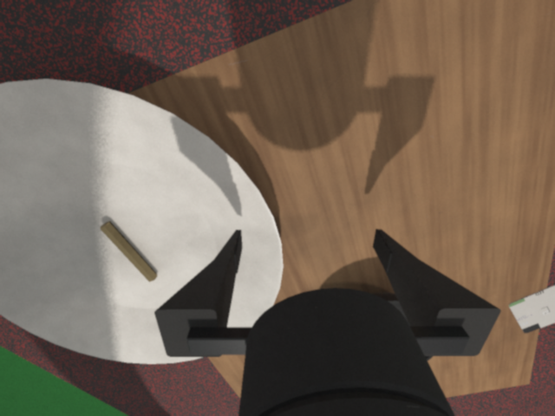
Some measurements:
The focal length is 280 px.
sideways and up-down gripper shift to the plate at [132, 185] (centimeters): left: 12.1; up: 2.5
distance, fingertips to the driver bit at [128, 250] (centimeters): 14.0
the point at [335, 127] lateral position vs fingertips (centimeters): right: 1.7
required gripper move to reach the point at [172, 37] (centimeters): left: 7.8; up: 11.3; forward: 3.0
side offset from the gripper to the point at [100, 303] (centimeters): left: 18.1
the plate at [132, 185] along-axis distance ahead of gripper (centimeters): 2.9
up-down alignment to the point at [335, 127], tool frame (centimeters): up: 6.4
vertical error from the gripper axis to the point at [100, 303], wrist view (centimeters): down: 9.3
